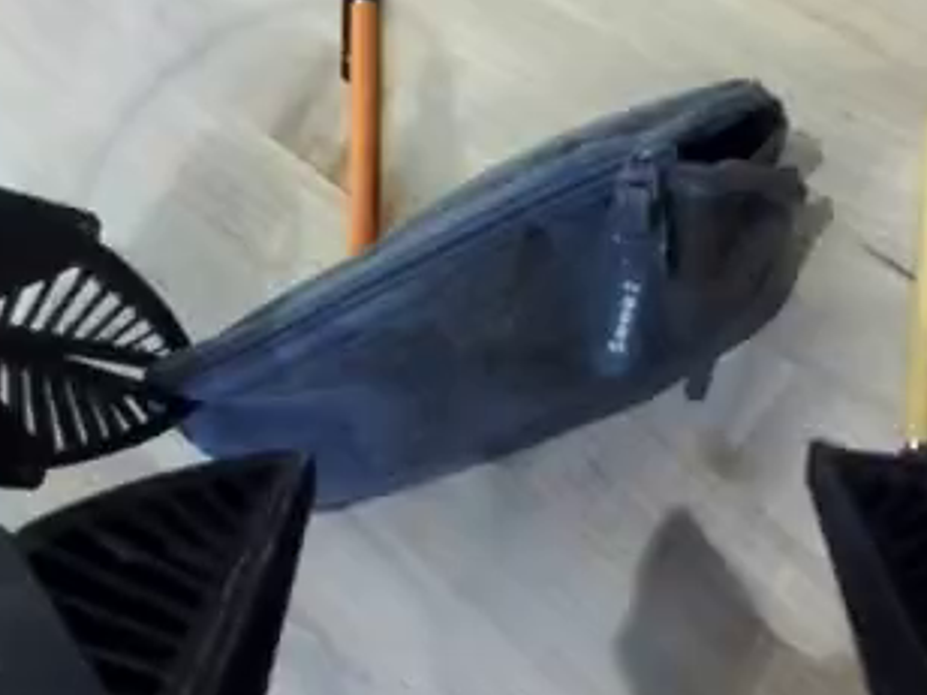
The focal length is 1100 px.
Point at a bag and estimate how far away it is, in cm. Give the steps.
Pixel: (564, 296)
Opposite edges: (198, 408), (797, 208)
Span in pixels = √((797 − 198)² + (408 − 208)²) = 632 px
Real span ≈ 20.0 cm
Depth = focal length × real span ÷ span in pixels = 1100 × 20.0 ÷ 632 = 34.8 cm
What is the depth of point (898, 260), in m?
0.36
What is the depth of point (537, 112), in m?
0.42
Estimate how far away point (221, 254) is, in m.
0.47
